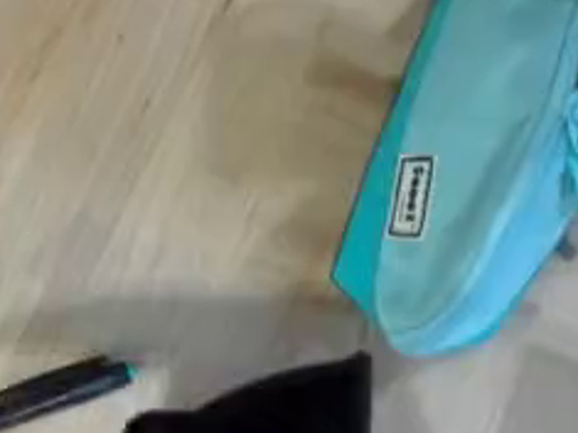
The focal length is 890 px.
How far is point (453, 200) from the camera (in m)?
0.340
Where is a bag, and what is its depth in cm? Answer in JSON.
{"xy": [493, 156], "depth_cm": 33.0}
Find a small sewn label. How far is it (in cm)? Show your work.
Position in the image: (416, 166)
Opposite edges: (405, 236), (417, 156)
Apparent size = sqrt((417 - 405)**2 + (236 - 156)**2) = 81 px
Actual size ~ 3.3 cm
Depth = focal length * actual size / apparent size = 890 * 3.3 / 81 = 36.3 cm
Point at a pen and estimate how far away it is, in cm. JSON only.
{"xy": [82, 382], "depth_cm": 36.3}
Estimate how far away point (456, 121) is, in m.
0.346
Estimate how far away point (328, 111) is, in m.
0.398
